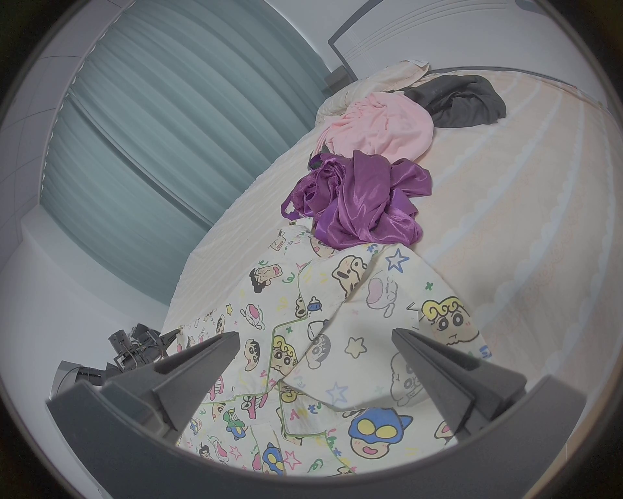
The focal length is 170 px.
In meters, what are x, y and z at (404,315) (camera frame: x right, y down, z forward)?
(0.085, 0.059, 0.134)

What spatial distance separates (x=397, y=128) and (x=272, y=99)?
1.34m

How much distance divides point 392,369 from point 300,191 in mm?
308

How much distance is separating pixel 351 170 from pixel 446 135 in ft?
0.72

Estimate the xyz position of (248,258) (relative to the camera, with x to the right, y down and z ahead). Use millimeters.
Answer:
(-162, 23, 420)

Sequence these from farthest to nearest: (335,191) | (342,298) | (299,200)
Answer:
(299,200)
(335,191)
(342,298)

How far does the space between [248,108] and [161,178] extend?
0.95 meters

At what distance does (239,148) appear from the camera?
1184mm

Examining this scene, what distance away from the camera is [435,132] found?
24.1 cm

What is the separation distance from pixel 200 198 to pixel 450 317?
1729 mm

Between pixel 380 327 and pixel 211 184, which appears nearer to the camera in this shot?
pixel 380 327

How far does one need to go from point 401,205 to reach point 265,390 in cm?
28.4

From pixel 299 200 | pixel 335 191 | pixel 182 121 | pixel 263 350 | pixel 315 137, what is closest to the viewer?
pixel 263 350

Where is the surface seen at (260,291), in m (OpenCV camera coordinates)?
(-0.080, 0.066, 0.256)

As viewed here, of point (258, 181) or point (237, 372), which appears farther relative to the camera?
point (258, 181)

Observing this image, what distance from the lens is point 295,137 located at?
4.090ft

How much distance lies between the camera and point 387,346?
13.0cm

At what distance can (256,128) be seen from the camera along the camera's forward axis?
1129 millimetres

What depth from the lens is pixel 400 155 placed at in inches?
8.96

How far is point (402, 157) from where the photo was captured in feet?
0.75

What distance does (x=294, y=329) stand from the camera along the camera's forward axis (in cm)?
18.9

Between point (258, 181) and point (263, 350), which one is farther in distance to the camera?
point (258, 181)

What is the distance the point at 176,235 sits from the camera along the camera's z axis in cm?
143.6
